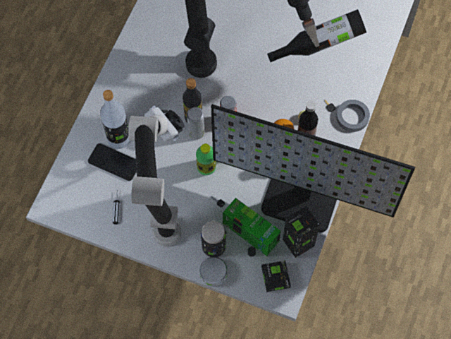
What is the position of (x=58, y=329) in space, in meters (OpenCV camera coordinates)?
(-0.633, 0.604, 3.543)

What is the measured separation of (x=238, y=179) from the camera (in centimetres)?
300.0

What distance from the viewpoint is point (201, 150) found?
288.5cm

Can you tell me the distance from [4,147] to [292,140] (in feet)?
5.456

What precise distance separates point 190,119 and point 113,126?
24.3cm

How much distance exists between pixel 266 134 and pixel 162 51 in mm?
724

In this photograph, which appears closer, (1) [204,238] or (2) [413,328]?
(1) [204,238]

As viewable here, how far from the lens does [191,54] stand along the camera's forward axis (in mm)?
3149

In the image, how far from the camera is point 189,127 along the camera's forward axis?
2990mm

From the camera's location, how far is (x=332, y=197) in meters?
2.854

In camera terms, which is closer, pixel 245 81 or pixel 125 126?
pixel 125 126

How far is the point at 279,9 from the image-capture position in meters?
3.262

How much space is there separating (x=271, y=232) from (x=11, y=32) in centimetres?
182.8

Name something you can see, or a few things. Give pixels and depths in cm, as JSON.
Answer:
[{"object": "bottle", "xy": [309, 119], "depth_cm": 289.6}]

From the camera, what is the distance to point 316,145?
101.42 inches

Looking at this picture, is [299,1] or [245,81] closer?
[299,1]

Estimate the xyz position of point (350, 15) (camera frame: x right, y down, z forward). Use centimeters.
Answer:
(37.1, -45.5, 277.9)

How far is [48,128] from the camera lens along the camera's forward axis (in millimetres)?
3890
